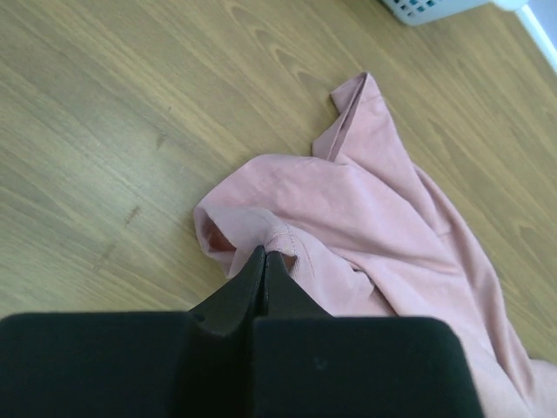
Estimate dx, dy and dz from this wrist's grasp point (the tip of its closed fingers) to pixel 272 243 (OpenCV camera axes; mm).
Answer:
(3, -4, 12)

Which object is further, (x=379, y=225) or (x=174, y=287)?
(x=379, y=225)

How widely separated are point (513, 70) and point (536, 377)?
14.83 inches

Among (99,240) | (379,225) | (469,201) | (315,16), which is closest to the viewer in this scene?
(99,240)

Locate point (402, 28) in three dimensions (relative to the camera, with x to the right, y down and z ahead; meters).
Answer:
(0.131, -0.199, 0.364)

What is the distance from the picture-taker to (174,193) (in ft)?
0.84

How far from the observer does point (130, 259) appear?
0.24m

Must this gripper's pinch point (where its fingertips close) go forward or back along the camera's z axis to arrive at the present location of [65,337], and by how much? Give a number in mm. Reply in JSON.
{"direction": "back", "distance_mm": 117}

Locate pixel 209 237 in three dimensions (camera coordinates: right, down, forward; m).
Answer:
(-0.052, 0.018, 0.248)

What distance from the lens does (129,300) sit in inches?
9.39

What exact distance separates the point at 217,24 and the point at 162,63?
0.06 metres

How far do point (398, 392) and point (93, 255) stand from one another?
246 millimetres

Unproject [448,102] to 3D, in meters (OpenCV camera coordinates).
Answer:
(0.191, -0.126, 0.384)

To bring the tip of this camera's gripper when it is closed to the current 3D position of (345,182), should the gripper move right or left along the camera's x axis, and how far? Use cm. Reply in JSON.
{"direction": "right", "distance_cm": 5.9}

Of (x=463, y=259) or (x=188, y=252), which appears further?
(x=463, y=259)

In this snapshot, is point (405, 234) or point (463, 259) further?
point (463, 259)

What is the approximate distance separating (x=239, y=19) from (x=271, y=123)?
92mm

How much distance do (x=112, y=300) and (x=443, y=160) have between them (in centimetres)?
34.8

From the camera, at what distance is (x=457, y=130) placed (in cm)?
38.7

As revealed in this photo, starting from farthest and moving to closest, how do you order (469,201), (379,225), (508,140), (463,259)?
(508,140), (469,201), (463,259), (379,225)

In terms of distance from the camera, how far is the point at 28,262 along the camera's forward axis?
8.53 inches

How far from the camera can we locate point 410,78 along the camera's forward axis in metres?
0.36

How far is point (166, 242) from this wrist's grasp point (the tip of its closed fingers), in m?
0.13

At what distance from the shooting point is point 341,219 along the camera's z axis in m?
0.28

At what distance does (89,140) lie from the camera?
23.6cm

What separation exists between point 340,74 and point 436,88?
0.13m

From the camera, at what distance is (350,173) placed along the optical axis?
0.915 ft
